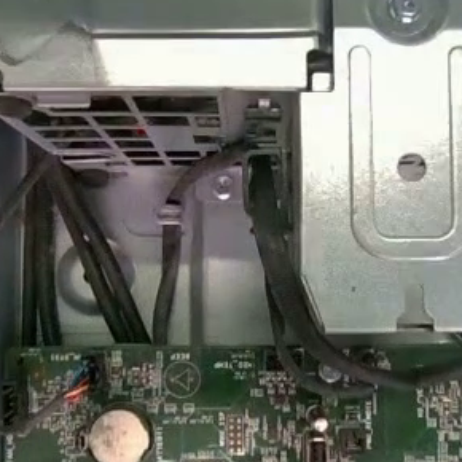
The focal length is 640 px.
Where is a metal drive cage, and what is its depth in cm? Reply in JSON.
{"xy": [407, 147], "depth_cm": 13.7}
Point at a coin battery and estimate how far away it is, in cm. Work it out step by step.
Location: (115, 437)
Edge pixels: (97, 418), (140, 460)
Size in pixels = √((140 − 97)² + (460 − 418)²) = 60 px
Actual size ≈ 2.0 cm
Depth = focal length × actual size ÷ size in pixels = 640 × 2.0 ÷ 60 = 21.3 cm
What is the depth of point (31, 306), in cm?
22.7
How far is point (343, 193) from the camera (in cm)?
13.6
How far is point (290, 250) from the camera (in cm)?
14.5
